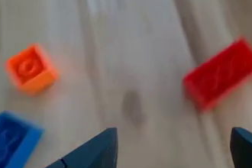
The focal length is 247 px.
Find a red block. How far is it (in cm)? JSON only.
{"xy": [223, 72], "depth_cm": 20.5}
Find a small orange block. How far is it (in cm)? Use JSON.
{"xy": [30, 69], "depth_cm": 21.8}
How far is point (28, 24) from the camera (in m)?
0.255
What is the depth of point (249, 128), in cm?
20.8
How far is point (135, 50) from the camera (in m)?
0.237
